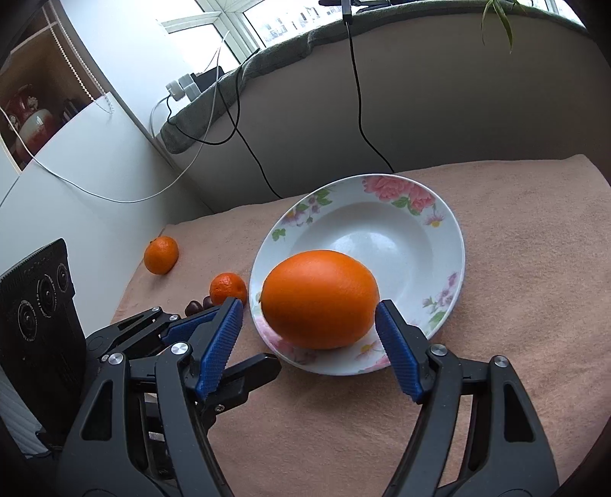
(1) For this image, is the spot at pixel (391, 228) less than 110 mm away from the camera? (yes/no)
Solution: no
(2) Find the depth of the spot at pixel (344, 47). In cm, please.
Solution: 24.9 cm
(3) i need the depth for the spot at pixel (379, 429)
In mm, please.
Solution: 111 mm
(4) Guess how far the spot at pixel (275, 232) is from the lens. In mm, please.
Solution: 238 mm
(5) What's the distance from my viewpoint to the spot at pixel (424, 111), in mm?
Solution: 293 mm
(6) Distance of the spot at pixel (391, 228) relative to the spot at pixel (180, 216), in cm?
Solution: 55.6 cm
